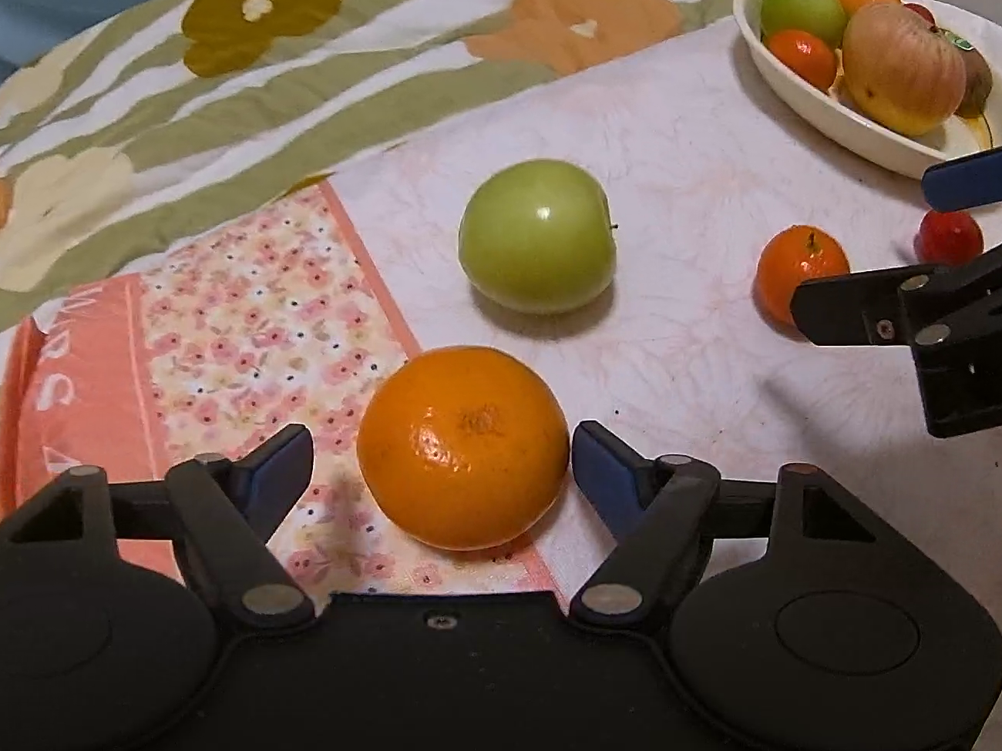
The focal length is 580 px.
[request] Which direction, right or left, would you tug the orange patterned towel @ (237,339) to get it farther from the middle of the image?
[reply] Left
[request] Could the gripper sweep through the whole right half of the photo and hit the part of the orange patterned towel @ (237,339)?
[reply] No
